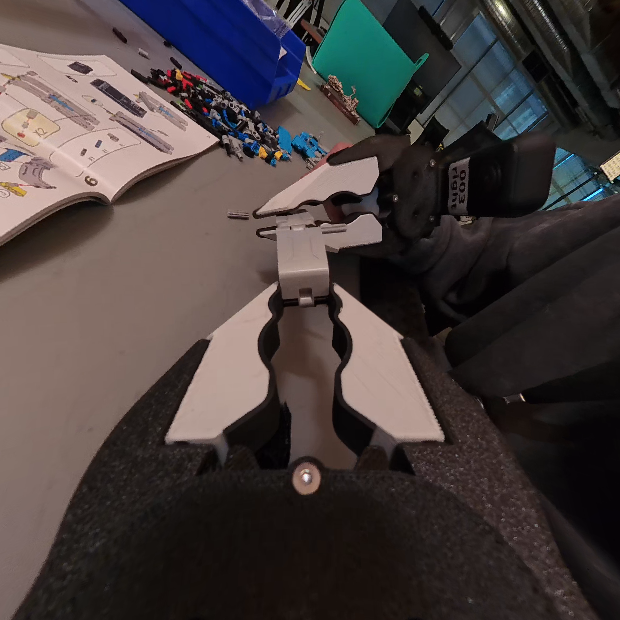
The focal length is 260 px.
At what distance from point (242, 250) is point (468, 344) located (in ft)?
0.99

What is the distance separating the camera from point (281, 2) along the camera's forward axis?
2867 millimetres

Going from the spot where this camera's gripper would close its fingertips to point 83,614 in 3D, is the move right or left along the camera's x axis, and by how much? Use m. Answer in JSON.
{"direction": "left", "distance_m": 0.032}

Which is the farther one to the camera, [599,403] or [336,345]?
[599,403]

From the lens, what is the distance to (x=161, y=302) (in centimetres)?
16.6

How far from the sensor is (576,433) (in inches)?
7.97

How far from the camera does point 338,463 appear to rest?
7.00 inches

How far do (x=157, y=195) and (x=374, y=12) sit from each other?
700.7 cm

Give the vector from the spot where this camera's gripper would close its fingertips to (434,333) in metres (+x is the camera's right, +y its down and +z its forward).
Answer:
(0.222, 0.056, 0.310)

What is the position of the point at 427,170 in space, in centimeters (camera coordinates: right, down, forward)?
(9.6, -11.4, 21.3)

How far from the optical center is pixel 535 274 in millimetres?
289

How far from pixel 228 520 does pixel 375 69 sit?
1.53 meters

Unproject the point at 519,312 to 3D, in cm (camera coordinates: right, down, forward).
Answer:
(23.6, 0.3, 29.3)

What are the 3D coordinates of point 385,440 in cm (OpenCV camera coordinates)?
(1.8, 3.2, 6.4)

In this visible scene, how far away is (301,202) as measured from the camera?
0.609ft

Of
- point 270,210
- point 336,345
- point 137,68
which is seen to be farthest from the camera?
point 137,68

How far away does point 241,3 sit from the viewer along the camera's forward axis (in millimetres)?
341

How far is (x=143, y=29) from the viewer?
36.2 cm

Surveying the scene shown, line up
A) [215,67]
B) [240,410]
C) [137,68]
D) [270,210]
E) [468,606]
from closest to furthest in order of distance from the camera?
[468,606] < [240,410] < [270,210] < [137,68] < [215,67]

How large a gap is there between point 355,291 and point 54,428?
0.27m

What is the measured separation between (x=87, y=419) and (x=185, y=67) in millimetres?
484

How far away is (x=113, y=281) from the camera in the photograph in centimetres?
15.5

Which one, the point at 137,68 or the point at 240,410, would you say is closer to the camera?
the point at 240,410

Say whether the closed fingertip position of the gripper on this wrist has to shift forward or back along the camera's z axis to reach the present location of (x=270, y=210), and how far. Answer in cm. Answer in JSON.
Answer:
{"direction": "forward", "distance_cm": 3.1}

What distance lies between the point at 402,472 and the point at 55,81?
33.6 cm

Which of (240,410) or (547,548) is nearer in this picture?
(547,548)

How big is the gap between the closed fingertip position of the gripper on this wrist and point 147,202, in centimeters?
15.2
